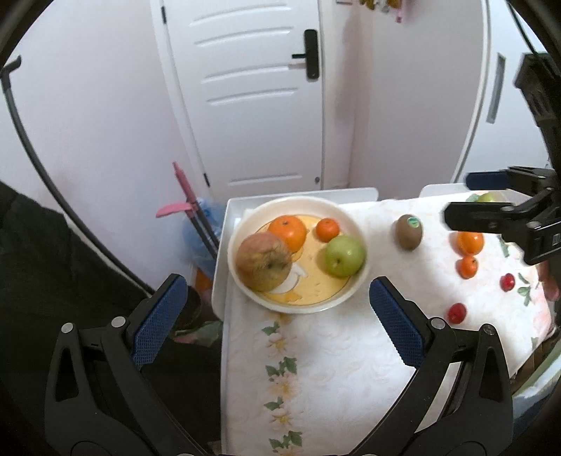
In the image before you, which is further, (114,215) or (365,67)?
(365,67)

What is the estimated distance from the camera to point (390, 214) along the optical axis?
353 mm

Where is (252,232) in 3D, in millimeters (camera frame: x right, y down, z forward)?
(-42, 27, 333)

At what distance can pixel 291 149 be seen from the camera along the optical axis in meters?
1.221

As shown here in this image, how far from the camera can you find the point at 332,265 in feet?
0.849

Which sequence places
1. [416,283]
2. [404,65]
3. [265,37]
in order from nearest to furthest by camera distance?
1. [416,283]
2. [404,65]
3. [265,37]

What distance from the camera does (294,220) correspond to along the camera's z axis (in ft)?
0.990

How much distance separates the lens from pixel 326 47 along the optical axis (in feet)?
2.593

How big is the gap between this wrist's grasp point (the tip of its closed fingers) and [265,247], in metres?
0.106

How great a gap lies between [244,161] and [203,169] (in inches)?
10.60

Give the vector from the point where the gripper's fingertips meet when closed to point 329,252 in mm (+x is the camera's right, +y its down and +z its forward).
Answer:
(62, 12, 130)

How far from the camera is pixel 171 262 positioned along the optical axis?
0.901 meters

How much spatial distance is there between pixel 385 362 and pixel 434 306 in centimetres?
10.8

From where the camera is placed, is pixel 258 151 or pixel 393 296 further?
pixel 258 151

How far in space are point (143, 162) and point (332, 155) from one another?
3.379 ft

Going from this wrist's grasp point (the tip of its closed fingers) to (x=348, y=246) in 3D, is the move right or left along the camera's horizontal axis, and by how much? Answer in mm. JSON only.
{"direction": "right", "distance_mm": 85}

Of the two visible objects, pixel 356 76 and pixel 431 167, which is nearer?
pixel 431 167

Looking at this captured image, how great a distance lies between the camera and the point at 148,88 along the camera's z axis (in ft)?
2.308

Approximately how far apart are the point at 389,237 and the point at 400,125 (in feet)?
1.824

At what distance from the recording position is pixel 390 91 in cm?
64.8

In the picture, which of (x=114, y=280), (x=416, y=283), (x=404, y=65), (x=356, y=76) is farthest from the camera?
(x=356, y=76)

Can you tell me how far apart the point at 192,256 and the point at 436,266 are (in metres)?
1.145

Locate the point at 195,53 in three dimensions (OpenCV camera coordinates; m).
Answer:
(-0.409, -0.786, 0.776)

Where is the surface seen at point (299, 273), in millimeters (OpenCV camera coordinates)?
(28, 80, 287)

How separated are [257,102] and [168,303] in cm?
111.2

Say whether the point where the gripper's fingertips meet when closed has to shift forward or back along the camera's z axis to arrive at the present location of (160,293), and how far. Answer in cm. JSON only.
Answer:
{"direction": "back", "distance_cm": 4.8}

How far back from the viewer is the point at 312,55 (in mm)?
818
